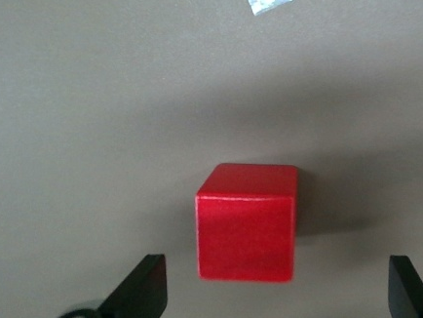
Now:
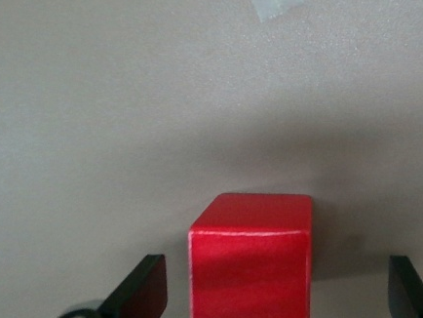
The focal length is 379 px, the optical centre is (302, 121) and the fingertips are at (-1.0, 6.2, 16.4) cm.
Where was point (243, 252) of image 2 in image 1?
[240, 214]
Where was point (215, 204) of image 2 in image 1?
[216, 173]
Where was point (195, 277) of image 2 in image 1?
[201, 233]
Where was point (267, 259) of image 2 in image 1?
[260, 220]
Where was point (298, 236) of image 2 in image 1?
[286, 201]
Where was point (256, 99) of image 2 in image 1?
[250, 83]
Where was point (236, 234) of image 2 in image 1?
[234, 199]
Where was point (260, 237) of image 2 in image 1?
[254, 202]
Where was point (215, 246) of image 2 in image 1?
[217, 208]
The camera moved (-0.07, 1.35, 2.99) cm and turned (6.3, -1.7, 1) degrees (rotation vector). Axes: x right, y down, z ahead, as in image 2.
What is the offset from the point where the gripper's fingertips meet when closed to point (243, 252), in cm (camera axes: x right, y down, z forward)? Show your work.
Match in image 1: (240, 214)
Lens distortion: small
Corrected for the turn = (240, 214) rotated by (-6.3, 1.7, -1) degrees = (252, 260)
Shift in x = 252 - 243 = 9 px, too small to triangulate
Depth ≈ 14.8 cm
Right of the camera = (x - centre x) × depth / focal length = (243 - 302) × 14.8 / 379 = -2.3 cm
Down from the camera = (y - centre y) × depth / focal length = (252 - 121) × 14.8 / 379 = 5.1 cm
From the fingertips = (right, down, depth) - fingertips = (-2.3, 5.1, 14.8) - (-1.0, 6.2, 16.4) = (-1.3, -1.1, -1.6) cm
Between the fingers? maybe
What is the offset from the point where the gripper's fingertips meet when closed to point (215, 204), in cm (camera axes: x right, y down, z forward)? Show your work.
Match in image 1: (216, 173)
Lens distortion: small
Corrected for the turn = (216, 173) rotated by (-6.3, 1.7, -1) degrees = (227, 217)
Shift in y = 217 - 204 = 13 px
Pixels from centre = 217 - 121 = 96 px
Depth = (focal length × move down - pixels from centre × move ahead) / shift = (379 × 1.35 - 96 × 2.99) / 13 = (511.65 - 287.04) / 13 = 224.61 / 13 = 17.3 cm
Right of the camera = (x - centre x) × depth / focal length = (215 - 302) × 17.3 / 379 = -4.0 cm
Down from the camera = (y - centre y) × depth / focal length = (204 - 121) × 17.3 / 379 = 3.8 cm
From the fingertips = (right, down, depth) - fingertips = (-4.0, 3.8, 17.3) - (-1.0, 6.2, 16.4) = (-3.0, -2.4, 0.9) cm
Between the fingers? no
